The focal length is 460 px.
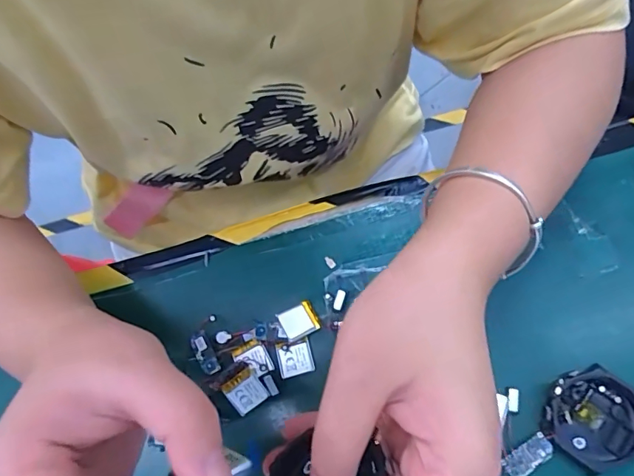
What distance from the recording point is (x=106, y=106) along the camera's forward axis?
262mm

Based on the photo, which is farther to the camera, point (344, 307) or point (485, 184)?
point (344, 307)

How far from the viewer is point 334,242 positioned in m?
0.313

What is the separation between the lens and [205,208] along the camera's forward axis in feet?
1.427

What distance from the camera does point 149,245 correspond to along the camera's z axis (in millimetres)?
492

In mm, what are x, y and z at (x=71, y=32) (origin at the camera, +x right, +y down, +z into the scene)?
(-123, -103, 228)

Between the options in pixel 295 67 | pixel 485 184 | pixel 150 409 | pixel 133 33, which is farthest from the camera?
pixel 295 67

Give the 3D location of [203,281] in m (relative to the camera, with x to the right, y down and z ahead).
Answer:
(-0.078, 0.030, 0.312)

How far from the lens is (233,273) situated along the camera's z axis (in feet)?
1.029

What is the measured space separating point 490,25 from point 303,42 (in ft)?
0.366

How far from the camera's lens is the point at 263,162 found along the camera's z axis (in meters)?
0.337

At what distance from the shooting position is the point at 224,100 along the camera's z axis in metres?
0.292

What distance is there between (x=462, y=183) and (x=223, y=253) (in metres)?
0.171

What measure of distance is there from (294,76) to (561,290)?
21.7 centimetres

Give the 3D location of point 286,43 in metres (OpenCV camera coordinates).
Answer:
(-0.018, -0.116, 0.271)

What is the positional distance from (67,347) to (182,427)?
0.221 feet

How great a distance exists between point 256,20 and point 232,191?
0.625ft

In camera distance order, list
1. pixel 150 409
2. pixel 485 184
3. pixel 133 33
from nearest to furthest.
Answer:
pixel 150 409, pixel 485 184, pixel 133 33

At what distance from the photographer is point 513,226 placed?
0.211 metres

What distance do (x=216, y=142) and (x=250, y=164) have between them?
1.33 inches

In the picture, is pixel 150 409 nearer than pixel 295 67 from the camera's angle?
Yes

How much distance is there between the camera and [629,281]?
0.279 meters

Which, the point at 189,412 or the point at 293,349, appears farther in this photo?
the point at 293,349
